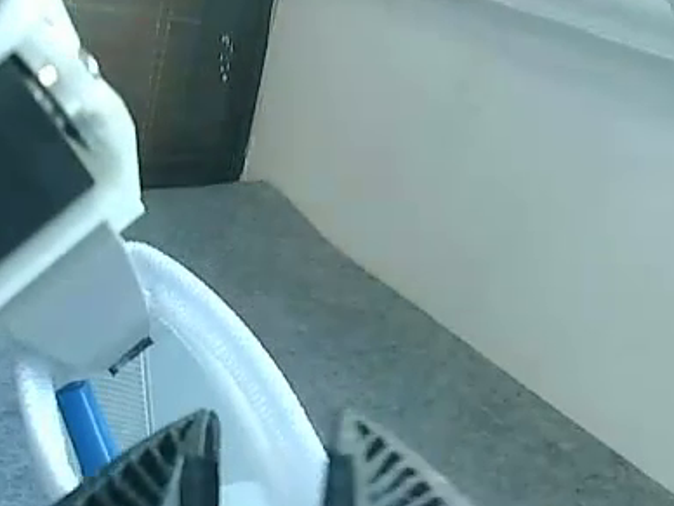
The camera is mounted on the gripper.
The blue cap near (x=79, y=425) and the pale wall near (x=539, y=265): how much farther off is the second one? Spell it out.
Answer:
Four hundred seven millimetres.
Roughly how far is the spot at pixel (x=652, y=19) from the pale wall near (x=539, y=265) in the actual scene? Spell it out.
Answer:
One hundred seventy-eight millimetres.
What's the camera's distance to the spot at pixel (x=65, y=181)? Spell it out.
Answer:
One hundred nineteen millimetres.
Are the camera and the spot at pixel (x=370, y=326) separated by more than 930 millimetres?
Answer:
No.
